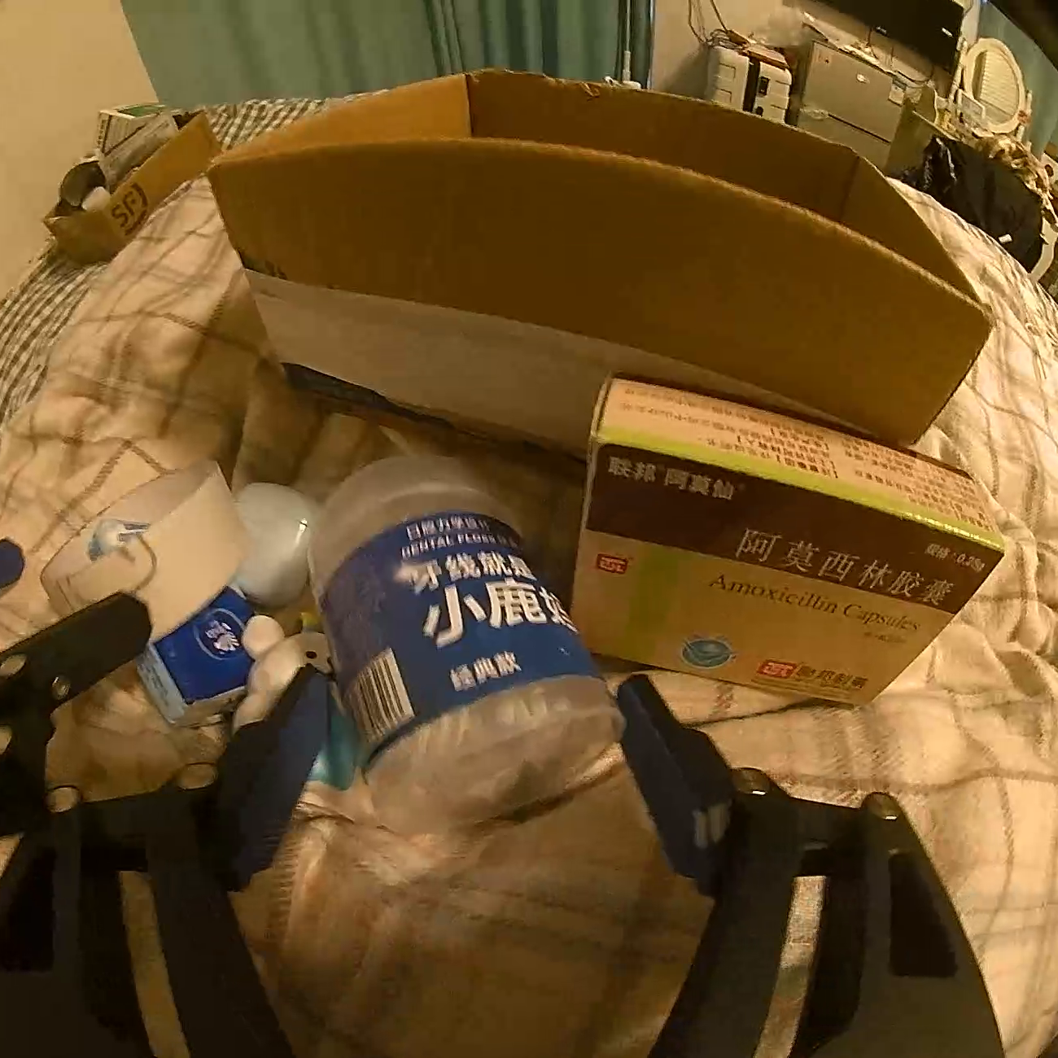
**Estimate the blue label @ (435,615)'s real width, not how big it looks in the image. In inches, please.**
I'd say 1.9 inches.

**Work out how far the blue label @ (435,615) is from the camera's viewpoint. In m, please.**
About 0.097 metres.

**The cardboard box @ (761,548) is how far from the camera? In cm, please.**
It's 9.3 centimetres away.

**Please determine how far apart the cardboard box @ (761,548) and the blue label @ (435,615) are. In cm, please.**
6.9 centimetres or so.

